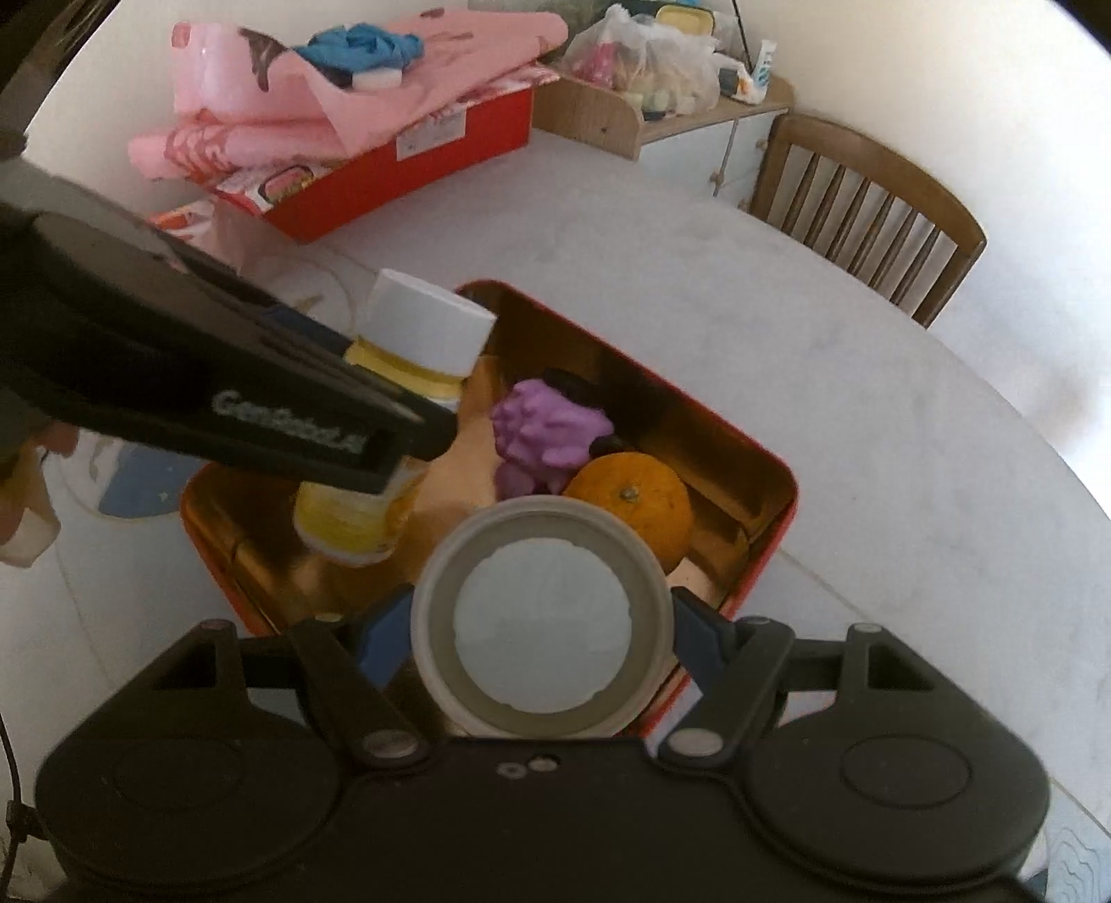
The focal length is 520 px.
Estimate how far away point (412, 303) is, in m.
0.154
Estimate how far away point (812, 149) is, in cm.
71.9
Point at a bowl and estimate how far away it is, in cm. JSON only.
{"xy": [584, 525], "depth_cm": 13.0}
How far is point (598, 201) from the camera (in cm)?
41.4
